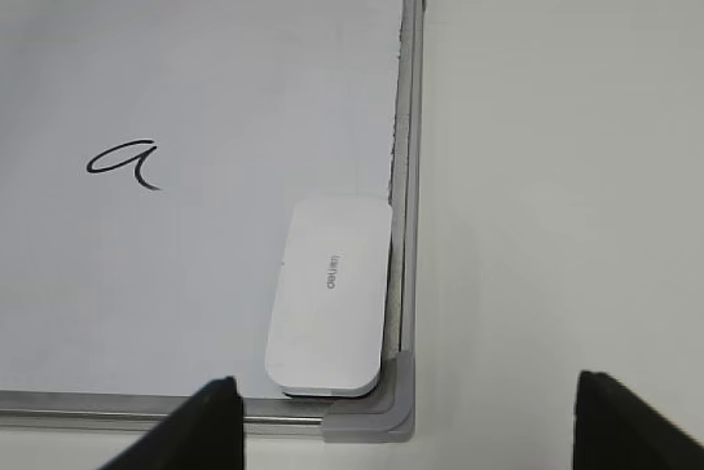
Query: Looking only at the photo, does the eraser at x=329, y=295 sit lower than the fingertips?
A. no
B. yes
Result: A
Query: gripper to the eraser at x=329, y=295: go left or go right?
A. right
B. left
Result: B
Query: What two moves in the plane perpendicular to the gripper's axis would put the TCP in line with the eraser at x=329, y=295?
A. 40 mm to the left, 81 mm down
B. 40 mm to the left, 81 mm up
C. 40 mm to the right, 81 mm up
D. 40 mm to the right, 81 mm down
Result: A
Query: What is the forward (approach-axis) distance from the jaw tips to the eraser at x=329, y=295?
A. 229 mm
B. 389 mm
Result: A
